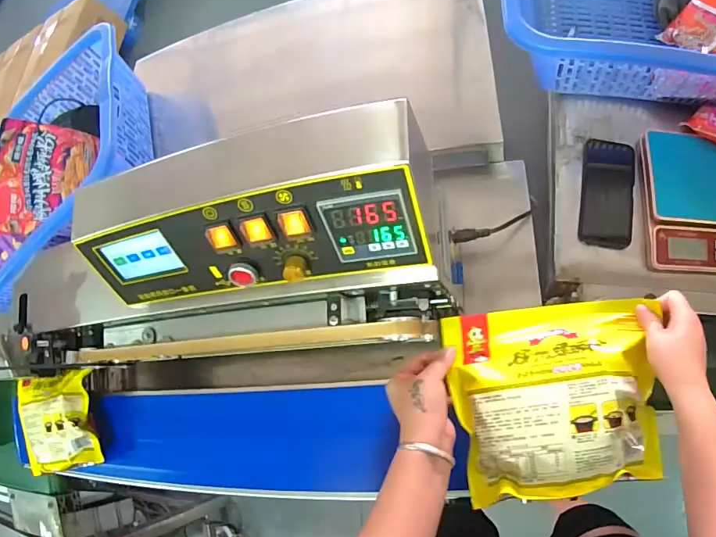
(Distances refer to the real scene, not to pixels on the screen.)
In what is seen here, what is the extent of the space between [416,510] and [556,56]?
1.933 feet

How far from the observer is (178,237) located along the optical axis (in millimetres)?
459

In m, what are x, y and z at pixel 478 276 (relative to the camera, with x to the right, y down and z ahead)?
(0.184, 0.012, 0.727)

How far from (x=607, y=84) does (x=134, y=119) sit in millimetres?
807

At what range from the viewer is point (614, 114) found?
0.686 metres

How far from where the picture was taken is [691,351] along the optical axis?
14.87 inches

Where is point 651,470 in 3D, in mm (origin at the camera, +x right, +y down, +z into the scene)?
(313, 215, 416)

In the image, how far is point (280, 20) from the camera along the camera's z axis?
2.679ft

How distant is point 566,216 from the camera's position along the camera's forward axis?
26.22 inches

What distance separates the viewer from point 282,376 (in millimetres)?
802

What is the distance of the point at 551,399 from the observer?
437 mm

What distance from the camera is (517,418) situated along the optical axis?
1.462 feet

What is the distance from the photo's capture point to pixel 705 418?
13.25 inches

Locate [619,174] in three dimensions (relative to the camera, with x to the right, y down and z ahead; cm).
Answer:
(39.0, -15.7, 65.1)
